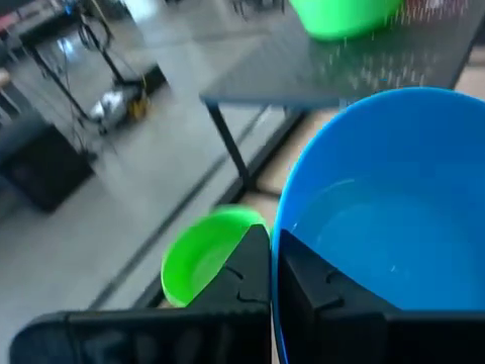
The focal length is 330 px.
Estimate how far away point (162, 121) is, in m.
2.750
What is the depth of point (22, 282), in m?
1.904
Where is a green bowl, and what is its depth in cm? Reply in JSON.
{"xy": [197, 254], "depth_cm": 37.7}
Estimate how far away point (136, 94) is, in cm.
308.6
